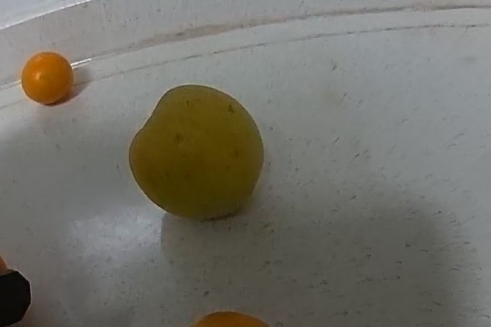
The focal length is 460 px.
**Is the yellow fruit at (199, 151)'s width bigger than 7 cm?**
no

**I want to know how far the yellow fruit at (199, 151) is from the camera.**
I'd say 15.1 cm.

